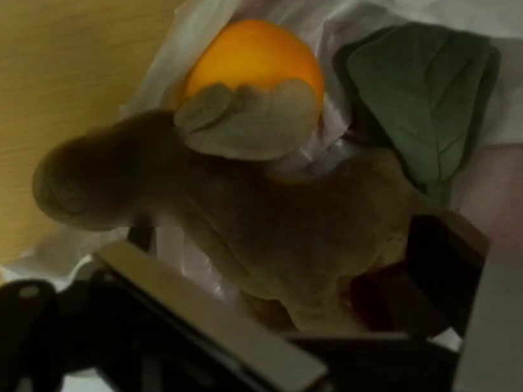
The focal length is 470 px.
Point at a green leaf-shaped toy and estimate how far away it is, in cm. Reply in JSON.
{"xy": [426, 98], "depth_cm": 25.2}
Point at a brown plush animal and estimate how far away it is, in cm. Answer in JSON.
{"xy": [289, 212], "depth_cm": 22.0}
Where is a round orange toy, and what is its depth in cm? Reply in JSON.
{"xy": [256, 56], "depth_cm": 23.3}
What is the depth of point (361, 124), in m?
0.269
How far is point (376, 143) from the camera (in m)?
0.265
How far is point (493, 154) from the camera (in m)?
0.278
